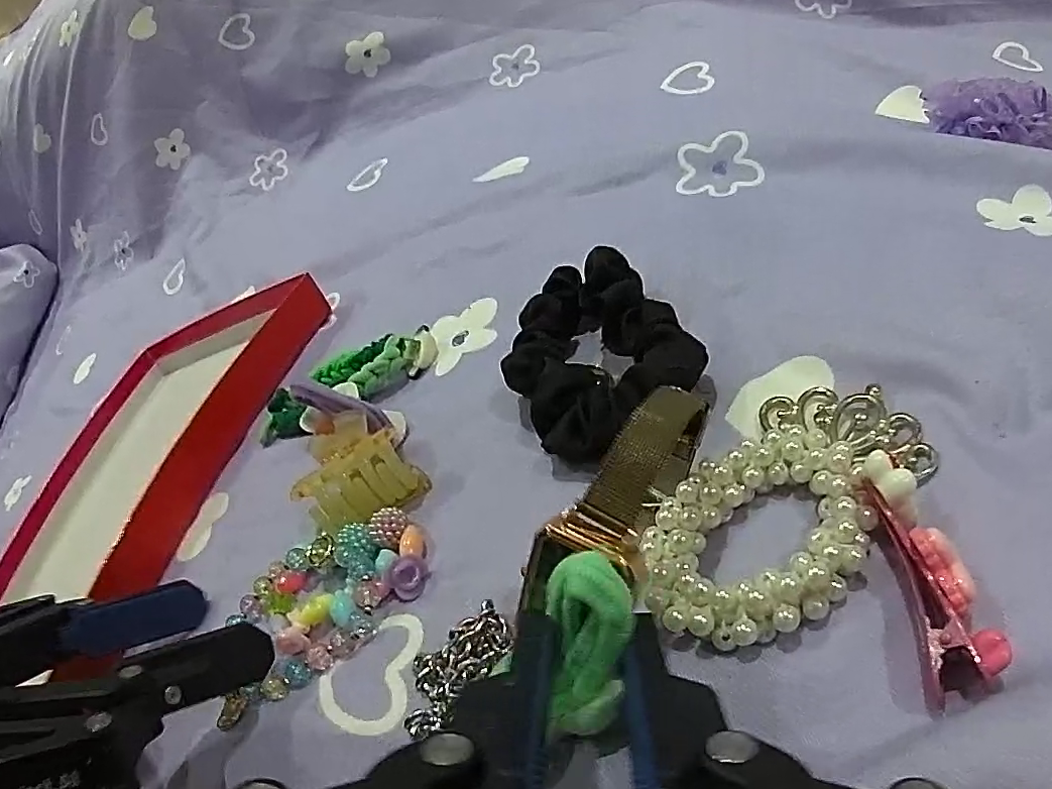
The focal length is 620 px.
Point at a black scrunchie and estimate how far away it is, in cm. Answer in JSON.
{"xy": [575, 407], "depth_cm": 17.8}
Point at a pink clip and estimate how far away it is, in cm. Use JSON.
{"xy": [961, 661], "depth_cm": 10.2}
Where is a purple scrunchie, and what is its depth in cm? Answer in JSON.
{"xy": [1007, 110], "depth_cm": 20.0}
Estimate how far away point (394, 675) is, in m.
0.155
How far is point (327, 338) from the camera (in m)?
0.315
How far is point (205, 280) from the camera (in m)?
0.454
